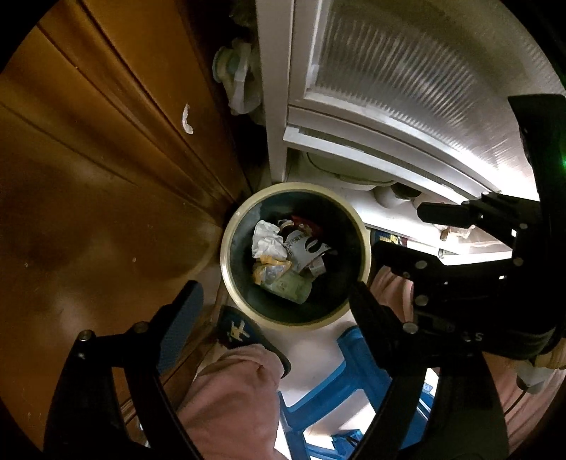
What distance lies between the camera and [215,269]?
354 mm

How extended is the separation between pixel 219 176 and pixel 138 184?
13.5 centimetres

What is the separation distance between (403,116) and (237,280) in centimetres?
32.1

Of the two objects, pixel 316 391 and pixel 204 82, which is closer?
pixel 204 82

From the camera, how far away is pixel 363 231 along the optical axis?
0.980 feet

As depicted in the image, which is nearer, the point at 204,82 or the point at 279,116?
the point at 204,82

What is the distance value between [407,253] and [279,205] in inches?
11.34

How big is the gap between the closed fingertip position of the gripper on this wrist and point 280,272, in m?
0.299

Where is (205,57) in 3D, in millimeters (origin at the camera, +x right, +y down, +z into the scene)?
(-50, -114, 114)

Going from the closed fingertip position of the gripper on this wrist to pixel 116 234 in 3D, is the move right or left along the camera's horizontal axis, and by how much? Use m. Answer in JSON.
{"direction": "left", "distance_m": 0.091}

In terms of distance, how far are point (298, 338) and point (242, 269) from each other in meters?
0.242

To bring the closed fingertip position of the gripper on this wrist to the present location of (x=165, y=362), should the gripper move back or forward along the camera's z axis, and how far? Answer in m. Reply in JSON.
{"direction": "back", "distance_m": 0.067}

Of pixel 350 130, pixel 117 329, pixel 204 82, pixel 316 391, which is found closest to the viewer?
pixel 117 329

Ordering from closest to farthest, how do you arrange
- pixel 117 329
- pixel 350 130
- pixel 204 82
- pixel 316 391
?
pixel 117 329 → pixel 204 82 → pixel 350 130 → pixel 316 391

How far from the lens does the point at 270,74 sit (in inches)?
4.52

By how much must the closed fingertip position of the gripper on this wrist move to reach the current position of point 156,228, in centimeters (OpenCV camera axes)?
(-8.9, -3.1, 1.5)

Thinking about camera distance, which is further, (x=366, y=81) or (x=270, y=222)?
(x=270, y=222)

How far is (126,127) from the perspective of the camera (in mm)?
81

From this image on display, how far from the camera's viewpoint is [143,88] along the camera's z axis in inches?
3.10

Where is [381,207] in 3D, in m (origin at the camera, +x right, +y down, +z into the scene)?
(0.224, -0.034, 0.444)

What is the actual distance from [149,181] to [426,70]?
0.181 metres

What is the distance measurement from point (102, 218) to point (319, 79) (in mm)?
155

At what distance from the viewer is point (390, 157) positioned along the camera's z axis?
0.172m

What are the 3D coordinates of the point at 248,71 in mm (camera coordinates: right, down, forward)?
(-23, -118, 141)

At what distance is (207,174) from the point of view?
20.7cm

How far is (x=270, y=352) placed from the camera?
402mm

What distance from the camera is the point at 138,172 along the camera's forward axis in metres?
0.105
